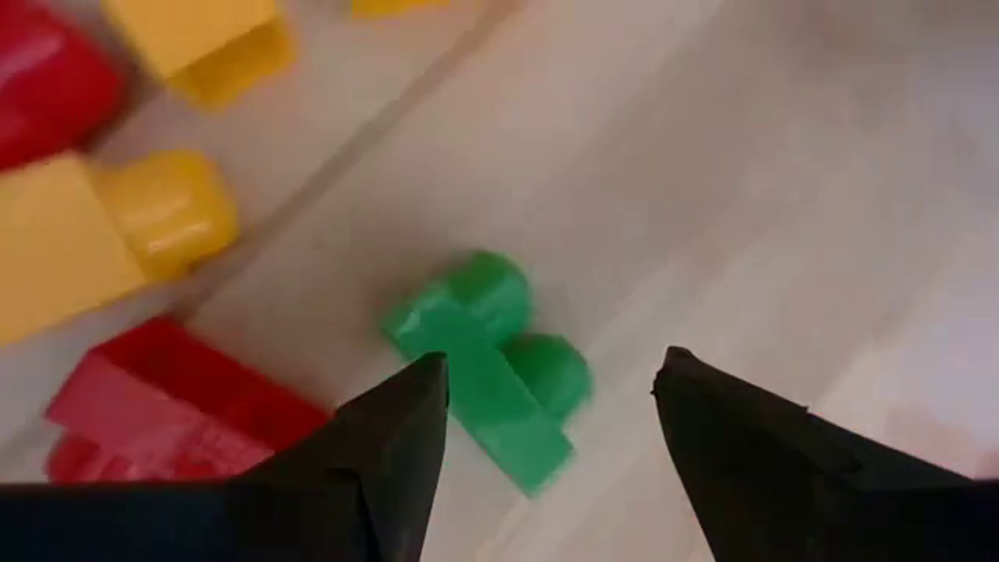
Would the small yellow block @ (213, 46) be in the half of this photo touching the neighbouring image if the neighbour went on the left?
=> Yes
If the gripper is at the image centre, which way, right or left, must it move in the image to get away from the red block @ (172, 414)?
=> Right
